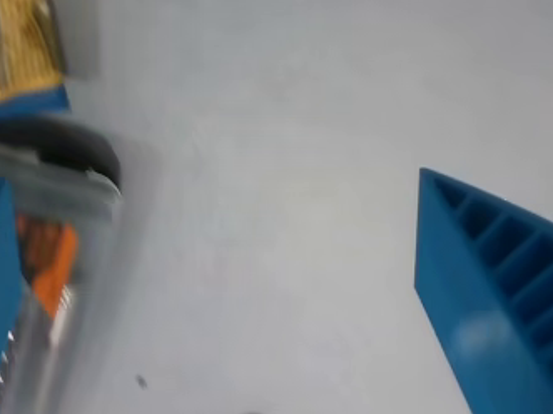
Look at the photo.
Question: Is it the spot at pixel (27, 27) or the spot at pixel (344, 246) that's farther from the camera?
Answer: the spot at pixel (344, 246)

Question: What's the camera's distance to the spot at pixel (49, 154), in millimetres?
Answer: 373 mm

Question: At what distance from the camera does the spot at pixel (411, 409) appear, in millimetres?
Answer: 441 mm

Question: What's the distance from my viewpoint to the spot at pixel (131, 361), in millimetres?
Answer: 422 mm

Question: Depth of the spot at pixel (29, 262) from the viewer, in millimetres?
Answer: 369 mm

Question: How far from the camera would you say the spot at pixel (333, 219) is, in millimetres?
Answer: 398 mm

